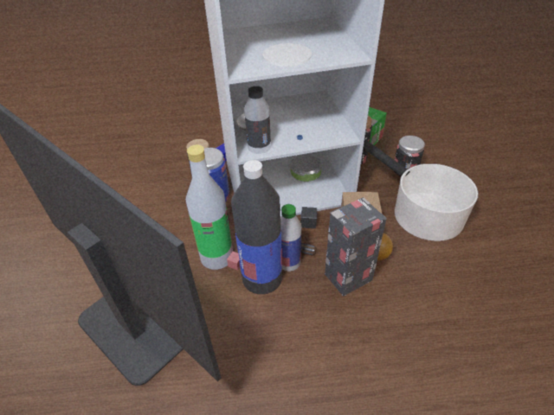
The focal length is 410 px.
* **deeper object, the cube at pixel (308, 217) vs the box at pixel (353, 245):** cube
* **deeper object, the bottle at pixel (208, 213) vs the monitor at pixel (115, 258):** bottle
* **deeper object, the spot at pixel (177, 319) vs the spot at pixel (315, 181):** spot at pixel (315, 181)
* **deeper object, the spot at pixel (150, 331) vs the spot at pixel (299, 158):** spot at pixel (299, 158)
